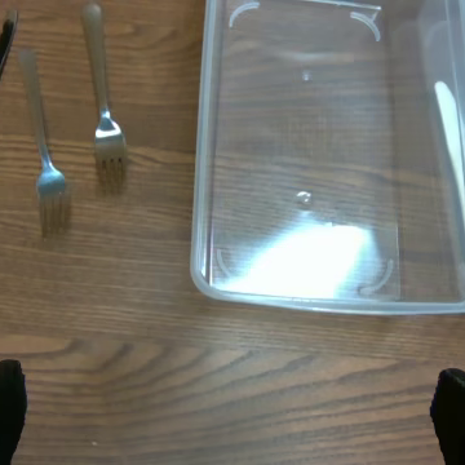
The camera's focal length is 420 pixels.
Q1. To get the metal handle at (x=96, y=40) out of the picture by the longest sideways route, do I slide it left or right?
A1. Right

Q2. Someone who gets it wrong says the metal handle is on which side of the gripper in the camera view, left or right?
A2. Right

